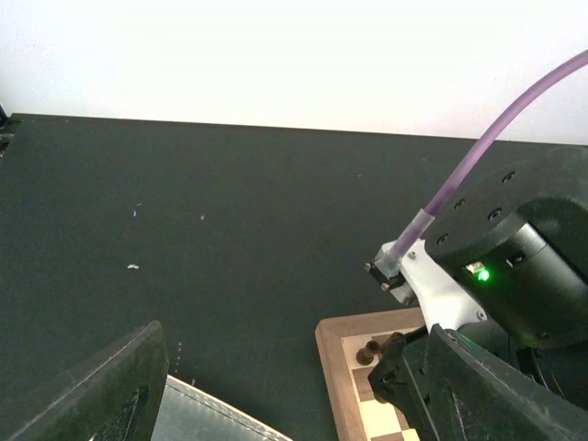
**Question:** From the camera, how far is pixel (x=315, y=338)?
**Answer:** about 38.6 centimetres

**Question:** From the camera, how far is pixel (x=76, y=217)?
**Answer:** about 44.7 centimetres

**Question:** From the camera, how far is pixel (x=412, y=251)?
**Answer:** about 24.4 centimetres

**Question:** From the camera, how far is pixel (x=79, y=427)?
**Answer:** about 5.9 centimetres

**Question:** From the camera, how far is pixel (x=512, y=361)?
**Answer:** about 18.0 centimetres

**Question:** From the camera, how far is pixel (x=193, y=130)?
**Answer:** about 58.3 centimetres

